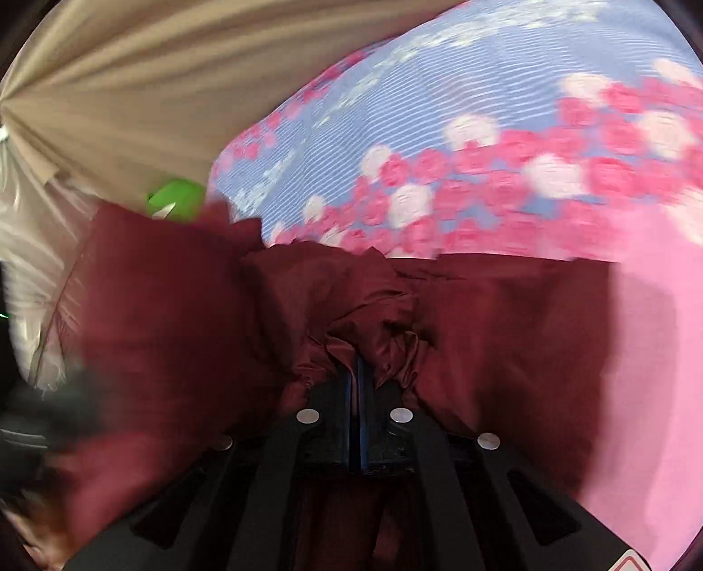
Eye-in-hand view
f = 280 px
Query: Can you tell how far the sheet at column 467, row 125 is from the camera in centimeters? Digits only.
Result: 15.5
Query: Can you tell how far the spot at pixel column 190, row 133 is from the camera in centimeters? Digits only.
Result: 46.3
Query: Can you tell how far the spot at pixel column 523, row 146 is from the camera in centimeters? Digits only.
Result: 12.7
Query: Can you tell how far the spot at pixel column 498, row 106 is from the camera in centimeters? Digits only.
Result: 13.7
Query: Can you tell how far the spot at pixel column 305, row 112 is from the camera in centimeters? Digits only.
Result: 38.2
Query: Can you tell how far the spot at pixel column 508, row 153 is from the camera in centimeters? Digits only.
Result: 13.5
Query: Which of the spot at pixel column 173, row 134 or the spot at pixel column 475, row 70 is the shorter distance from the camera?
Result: spot at pixel column 475, row 70
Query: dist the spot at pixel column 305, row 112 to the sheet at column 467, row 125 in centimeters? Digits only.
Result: 32.6
